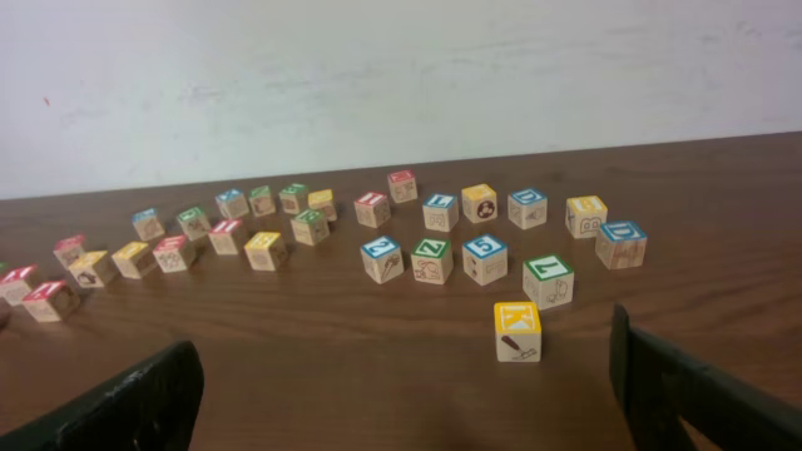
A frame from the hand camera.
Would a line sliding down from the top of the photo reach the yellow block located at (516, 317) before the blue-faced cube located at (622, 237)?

no

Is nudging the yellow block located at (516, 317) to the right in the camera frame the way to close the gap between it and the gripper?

no

